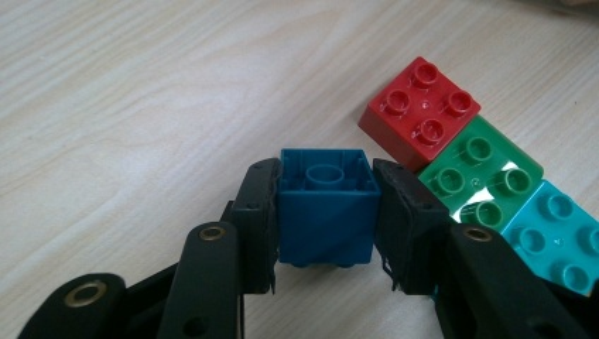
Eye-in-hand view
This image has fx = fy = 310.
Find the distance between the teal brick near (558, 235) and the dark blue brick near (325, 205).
Around 0.083m.
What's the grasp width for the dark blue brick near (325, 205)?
Close to 0.027m.
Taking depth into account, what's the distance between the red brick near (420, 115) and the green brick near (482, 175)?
Just about 0.030m.
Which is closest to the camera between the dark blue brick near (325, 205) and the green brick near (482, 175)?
That would be the dark blue brick.
